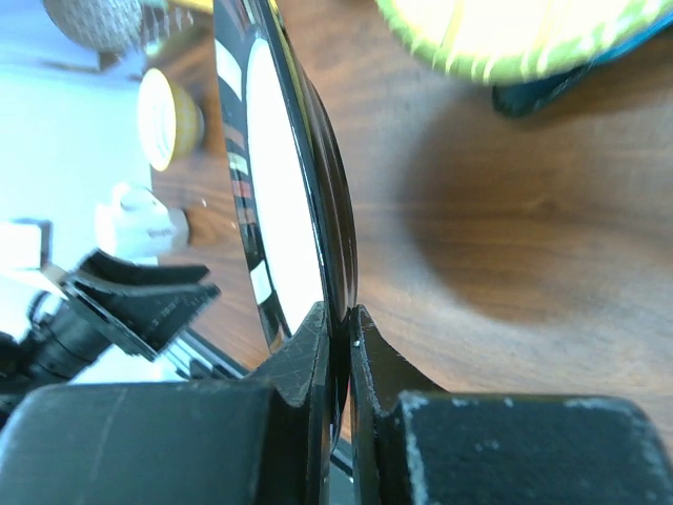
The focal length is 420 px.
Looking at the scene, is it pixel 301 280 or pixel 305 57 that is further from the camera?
pixel 305 57

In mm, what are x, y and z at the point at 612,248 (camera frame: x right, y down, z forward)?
(144, -6, 220)

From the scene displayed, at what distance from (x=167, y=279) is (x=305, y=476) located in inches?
17.47

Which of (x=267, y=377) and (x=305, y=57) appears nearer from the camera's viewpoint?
(x=267, y=377)

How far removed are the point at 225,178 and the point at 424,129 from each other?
0.312 m

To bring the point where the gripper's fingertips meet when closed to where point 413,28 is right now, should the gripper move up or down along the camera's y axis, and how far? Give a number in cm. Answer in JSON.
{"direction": "up", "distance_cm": 13.0}

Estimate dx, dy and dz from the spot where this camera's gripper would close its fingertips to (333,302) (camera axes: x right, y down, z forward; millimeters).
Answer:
(-2, -6, -37)

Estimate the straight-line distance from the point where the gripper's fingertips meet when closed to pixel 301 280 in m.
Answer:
0.079

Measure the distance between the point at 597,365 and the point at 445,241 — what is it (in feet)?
0.398

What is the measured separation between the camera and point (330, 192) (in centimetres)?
11.5

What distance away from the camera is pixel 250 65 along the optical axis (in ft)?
0.669

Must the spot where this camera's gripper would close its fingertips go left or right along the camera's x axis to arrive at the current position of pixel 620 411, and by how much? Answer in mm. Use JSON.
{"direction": "right", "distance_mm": 23}

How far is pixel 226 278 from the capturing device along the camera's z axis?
0.568 meters

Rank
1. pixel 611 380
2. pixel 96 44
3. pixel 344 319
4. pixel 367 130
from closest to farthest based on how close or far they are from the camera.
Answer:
1. pixel 344 319
2. pixel 611 380
3. pixel 367 130
4. pixel 96 44

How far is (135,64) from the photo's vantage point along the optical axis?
25.46 inches

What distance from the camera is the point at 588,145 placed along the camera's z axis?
0.726ft

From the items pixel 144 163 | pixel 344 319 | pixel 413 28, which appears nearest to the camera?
pixel 344 319

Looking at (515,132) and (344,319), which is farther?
(515,132)

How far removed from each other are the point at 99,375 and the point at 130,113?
1.547 feet

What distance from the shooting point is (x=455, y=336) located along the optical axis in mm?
302

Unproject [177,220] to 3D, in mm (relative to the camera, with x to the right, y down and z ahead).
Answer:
(-250, -58, 615)

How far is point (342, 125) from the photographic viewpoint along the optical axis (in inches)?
14.16

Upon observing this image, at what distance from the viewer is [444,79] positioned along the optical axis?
0.917 feet

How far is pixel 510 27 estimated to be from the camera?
169 millimetres

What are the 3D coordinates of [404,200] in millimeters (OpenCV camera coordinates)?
(46, -45, 320)

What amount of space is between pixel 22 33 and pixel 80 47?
6.9 cm

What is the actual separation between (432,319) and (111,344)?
0.298m
